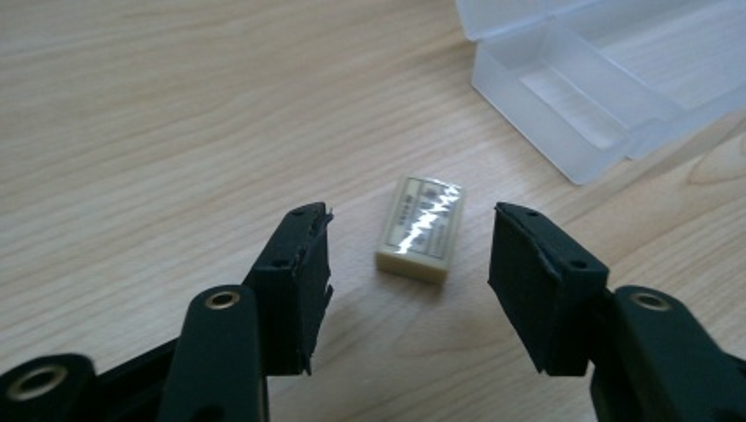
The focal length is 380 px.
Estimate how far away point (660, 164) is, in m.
0.15
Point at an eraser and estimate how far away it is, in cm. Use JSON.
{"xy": [419, 231], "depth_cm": 11.7}
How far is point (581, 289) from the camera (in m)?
0.07
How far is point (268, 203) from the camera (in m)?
0.14
